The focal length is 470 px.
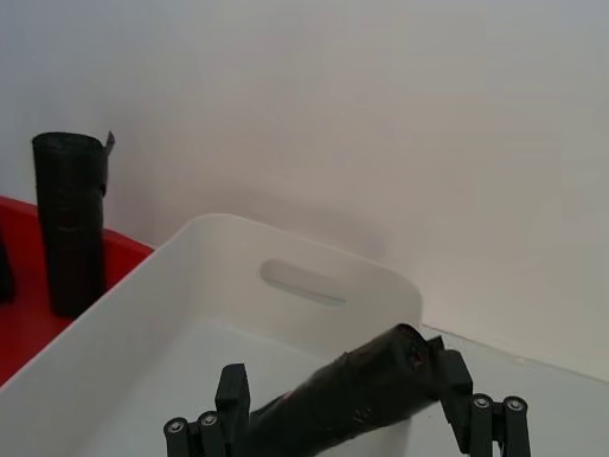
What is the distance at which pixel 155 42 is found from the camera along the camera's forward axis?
41.4cm

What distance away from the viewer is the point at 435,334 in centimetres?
49.9

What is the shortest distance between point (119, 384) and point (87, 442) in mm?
40

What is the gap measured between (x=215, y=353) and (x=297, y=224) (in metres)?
0.147

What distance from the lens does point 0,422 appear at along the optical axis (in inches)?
9.19

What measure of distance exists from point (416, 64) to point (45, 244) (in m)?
0.327

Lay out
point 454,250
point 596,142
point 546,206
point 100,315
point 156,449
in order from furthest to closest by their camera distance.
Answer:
point 454,250
point 546,206
point 596,142
point 156,449
point 100,315

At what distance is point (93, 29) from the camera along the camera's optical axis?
42.2cm

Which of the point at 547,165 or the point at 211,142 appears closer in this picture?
the point at 547,165

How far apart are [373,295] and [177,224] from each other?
0.238 meters

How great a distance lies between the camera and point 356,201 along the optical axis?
1.458ft

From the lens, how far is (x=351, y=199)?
1.460 feet

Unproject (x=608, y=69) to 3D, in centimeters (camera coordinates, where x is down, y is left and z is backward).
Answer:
(-12.1, -23.0, -33.6)

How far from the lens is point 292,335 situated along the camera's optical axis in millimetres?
425

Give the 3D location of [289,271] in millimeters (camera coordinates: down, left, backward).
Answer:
(37, 12, -402)

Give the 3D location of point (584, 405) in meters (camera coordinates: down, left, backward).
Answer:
(0.175, -0.276, -0.441)

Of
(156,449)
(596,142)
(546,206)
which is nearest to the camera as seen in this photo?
(156,449)

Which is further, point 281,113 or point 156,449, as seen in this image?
point 281,113

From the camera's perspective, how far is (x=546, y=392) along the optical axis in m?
0.447

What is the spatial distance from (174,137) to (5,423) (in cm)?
28.8

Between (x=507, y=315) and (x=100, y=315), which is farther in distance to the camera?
(x=507, y=315)

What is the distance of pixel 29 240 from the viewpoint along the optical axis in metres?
0.431

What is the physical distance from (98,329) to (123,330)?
30 millimetres
